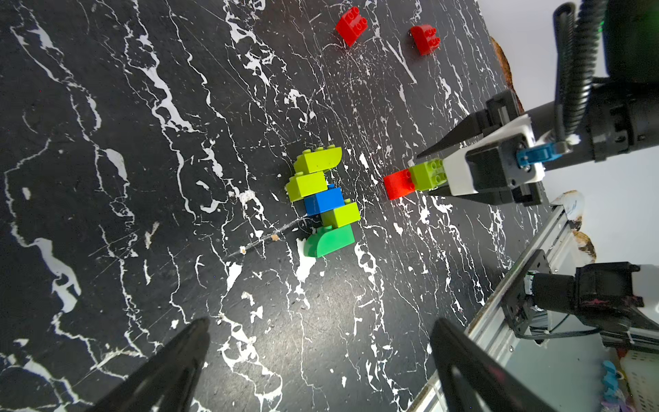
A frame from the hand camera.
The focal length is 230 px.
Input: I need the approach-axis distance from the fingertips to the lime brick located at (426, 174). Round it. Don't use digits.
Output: Eight inches
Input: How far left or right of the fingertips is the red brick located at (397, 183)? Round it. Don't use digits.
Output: Right by four inches
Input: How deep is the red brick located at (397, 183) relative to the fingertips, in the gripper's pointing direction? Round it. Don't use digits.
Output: Nine inches
